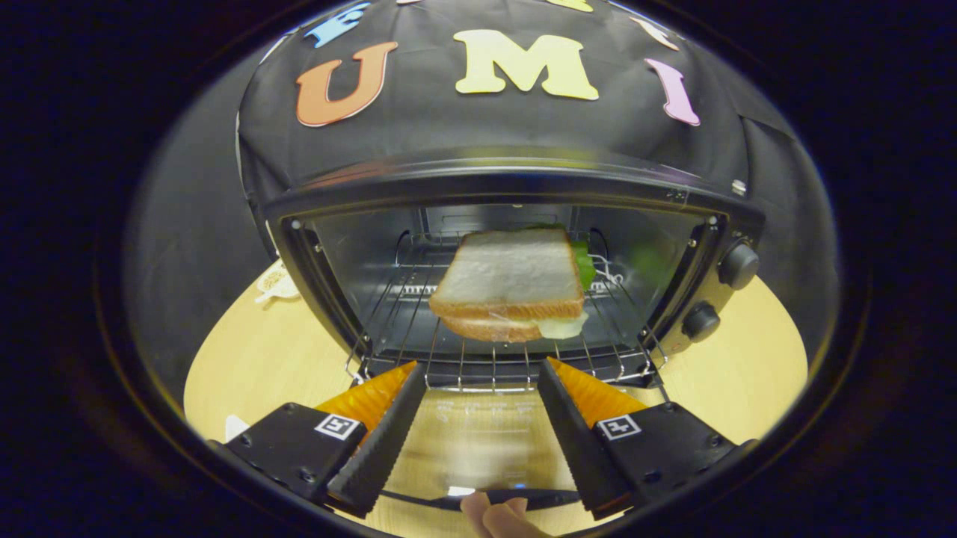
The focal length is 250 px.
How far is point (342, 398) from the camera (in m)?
0.089
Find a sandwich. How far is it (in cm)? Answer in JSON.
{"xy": [506, 297], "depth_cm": 15.1}
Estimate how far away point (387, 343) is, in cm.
19.9
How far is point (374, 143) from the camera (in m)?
0.459
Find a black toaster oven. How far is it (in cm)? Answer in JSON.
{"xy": [370, 225], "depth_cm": 18.4}
